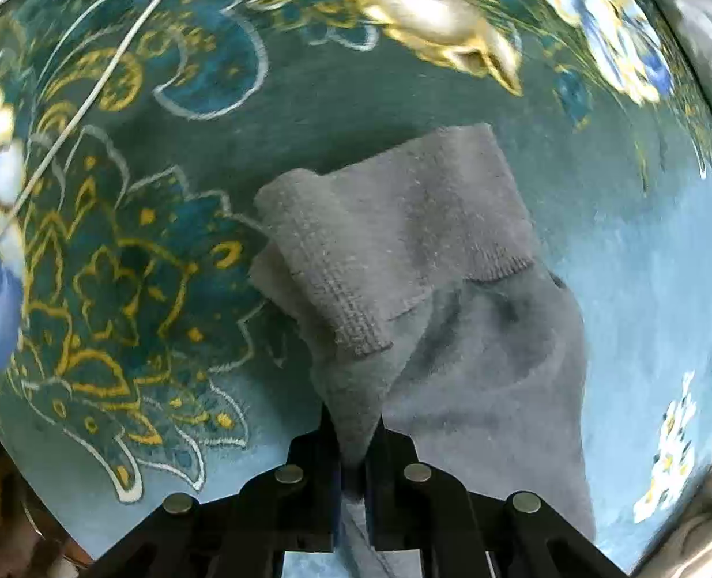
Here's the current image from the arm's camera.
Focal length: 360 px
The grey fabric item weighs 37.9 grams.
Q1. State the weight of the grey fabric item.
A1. The grey fabric item weighs 37.9 grams.

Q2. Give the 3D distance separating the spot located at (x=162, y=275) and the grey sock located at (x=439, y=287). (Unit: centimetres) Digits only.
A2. 10.1

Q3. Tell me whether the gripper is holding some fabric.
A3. Yes, the gripper's jaws are pinching a piece of fabric.

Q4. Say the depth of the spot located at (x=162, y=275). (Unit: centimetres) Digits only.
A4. 11.4

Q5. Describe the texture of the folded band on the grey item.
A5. Finely ribbed knit

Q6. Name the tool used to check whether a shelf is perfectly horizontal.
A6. A spirit level

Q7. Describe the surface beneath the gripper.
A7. It is a blue-green surface decorated with floral and paisley-like designs.

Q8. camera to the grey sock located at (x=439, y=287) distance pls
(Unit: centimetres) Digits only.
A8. 12.7

